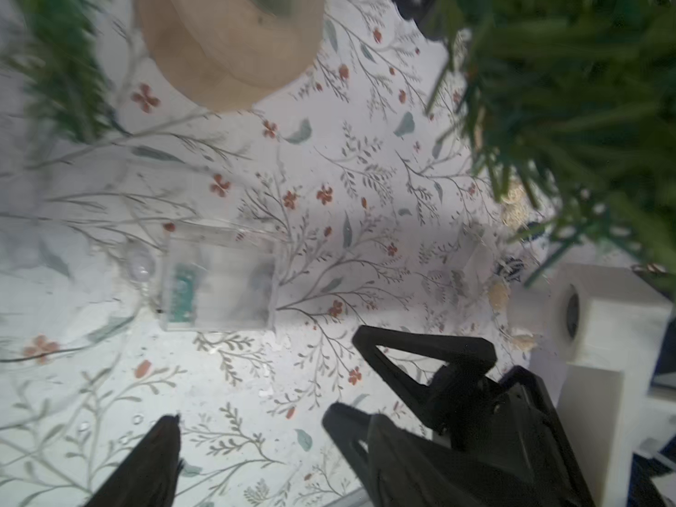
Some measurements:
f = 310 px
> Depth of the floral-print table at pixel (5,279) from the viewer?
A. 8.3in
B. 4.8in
B.
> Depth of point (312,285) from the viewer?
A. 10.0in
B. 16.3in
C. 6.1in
A.
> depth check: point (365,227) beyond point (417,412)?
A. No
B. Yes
B.
